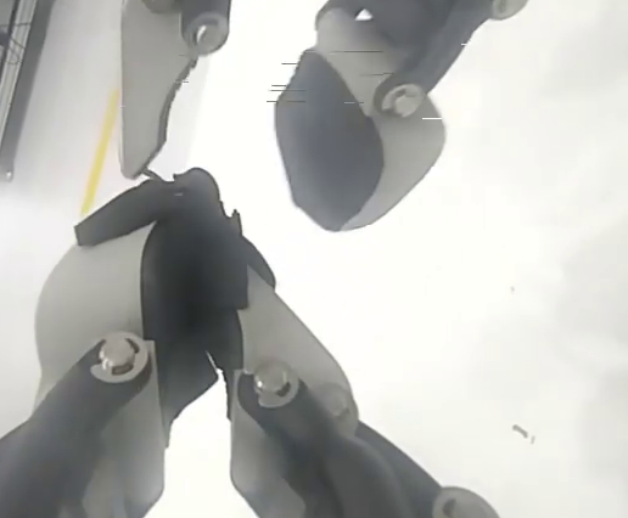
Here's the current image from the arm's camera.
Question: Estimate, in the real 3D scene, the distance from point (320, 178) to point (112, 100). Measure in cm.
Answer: 235 cm

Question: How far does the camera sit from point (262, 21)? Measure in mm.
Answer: 523 mm

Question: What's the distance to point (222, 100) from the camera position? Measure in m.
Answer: 0.54 m

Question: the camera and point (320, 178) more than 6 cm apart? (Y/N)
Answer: Y

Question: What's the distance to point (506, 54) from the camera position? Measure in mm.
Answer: 366 mm

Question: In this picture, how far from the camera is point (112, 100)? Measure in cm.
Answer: 220 cm

